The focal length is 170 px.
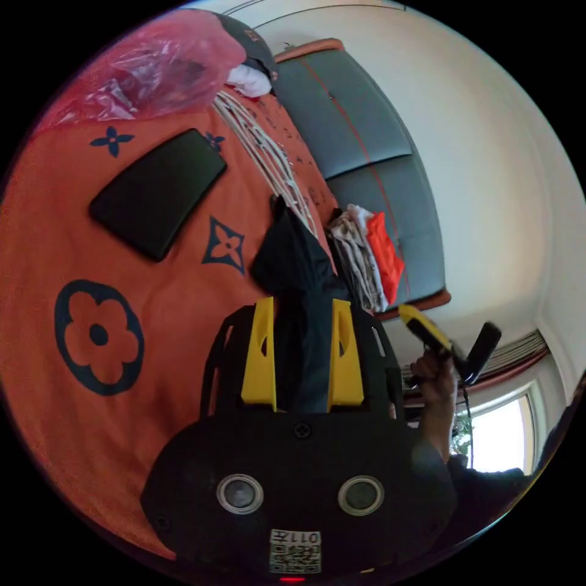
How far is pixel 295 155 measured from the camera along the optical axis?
74.7 centimetres

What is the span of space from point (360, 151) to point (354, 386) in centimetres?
165.4

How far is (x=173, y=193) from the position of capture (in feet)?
0.59

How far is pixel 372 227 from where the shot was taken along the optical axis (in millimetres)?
805

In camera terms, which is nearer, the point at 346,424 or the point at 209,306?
the point at 346,424

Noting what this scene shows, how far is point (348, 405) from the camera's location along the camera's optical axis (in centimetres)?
6.0

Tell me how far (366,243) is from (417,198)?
3.328 feet

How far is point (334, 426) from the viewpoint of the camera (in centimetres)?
4.7

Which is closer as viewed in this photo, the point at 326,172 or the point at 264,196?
the point at 264,196

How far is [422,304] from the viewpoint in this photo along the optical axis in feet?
5.24

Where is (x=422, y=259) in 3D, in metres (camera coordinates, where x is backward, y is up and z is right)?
(-1.390, 0.393, 1.241)

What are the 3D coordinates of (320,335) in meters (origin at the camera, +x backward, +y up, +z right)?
(-0.462, -0.099, 0.068)

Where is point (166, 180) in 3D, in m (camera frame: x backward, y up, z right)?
(-0.168, 0.170, -0.186)

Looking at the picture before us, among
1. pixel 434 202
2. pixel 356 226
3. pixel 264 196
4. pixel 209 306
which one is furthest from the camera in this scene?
pixel 434 202

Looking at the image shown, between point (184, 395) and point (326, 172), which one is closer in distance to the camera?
point (184, 395)

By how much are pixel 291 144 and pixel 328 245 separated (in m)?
0.66

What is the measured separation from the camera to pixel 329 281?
647mm

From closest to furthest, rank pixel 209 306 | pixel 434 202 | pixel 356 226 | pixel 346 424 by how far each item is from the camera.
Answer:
pixel 346 424 < pixel 209 306 < pixel 356 226 < pixel 434 202

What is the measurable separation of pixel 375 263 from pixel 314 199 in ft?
1.48

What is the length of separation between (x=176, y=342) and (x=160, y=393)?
62 mm

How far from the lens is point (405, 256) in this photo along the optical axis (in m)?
1.42

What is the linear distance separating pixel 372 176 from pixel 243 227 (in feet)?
4.62

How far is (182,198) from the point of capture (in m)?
0.19
